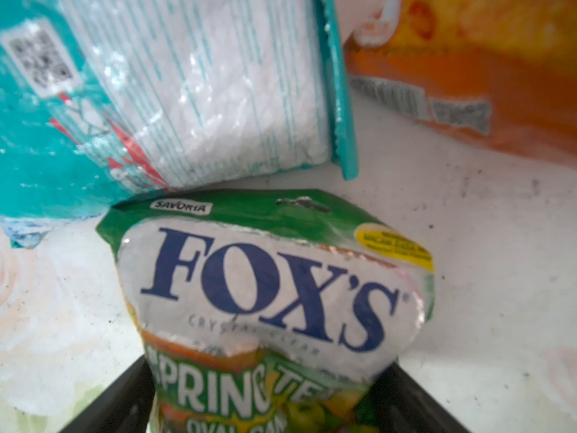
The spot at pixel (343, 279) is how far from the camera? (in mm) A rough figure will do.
Approximately 65mm.
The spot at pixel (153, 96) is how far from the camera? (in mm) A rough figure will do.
Approximately 61mm.
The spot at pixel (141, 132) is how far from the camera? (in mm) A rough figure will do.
Approximately 65mm.
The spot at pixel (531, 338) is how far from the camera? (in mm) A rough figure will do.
Approximately 108mm.
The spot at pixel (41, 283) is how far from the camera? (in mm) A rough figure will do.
Approximately 107mm.
